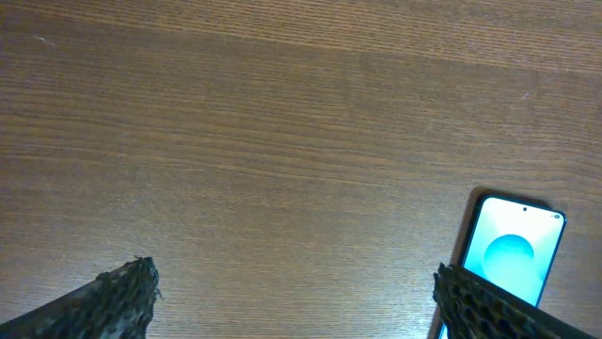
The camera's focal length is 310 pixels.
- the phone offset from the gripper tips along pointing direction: 13.8 centimeters.
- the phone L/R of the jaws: Right.
